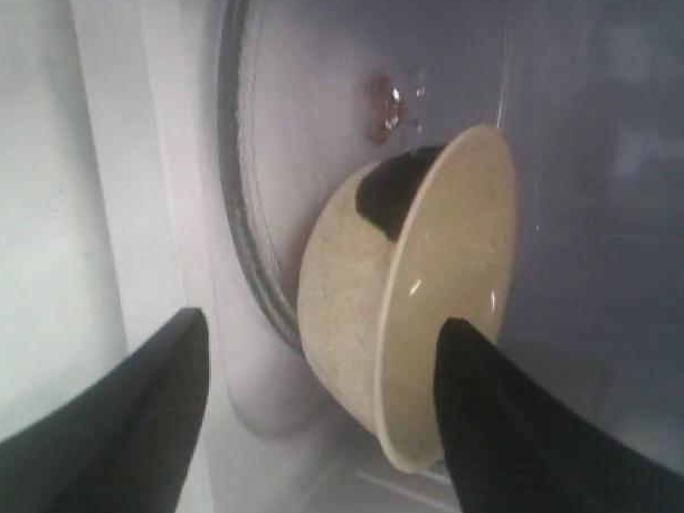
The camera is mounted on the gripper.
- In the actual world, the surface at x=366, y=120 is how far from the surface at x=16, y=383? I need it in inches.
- That's roughly 6.9 inches.
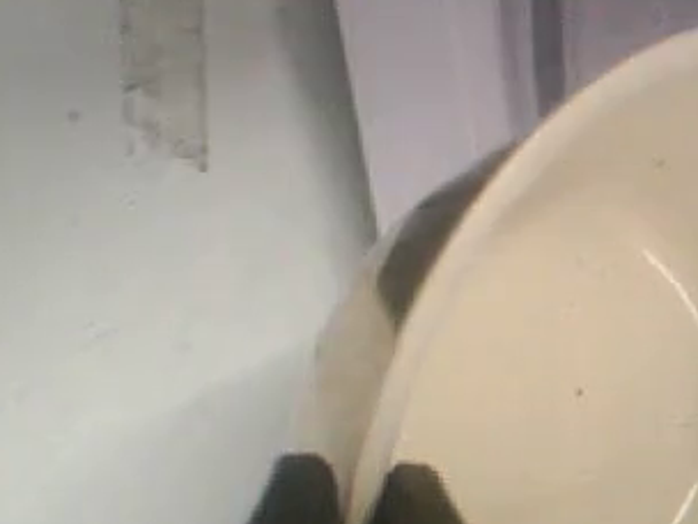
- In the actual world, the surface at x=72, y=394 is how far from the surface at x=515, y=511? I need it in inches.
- That's roughly 3.5 inches.
